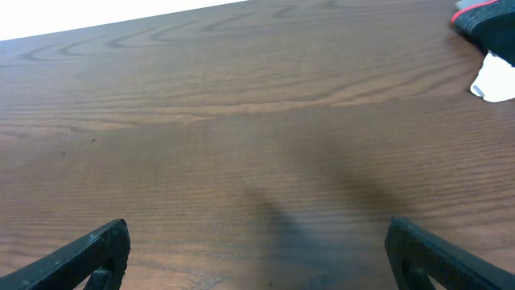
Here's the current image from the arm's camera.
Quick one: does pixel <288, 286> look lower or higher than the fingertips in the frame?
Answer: lower
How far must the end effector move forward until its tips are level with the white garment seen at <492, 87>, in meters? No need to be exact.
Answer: 0.20 meters
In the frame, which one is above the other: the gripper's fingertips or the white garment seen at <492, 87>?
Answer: the white garment seen at <492, 87>
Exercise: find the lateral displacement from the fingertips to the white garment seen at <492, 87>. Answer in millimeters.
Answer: right: 251 millimeters
